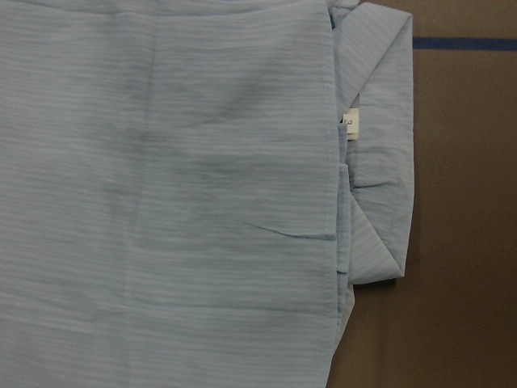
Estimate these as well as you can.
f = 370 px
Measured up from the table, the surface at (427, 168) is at 0.0 inches.
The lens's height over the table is 11.1 inches.
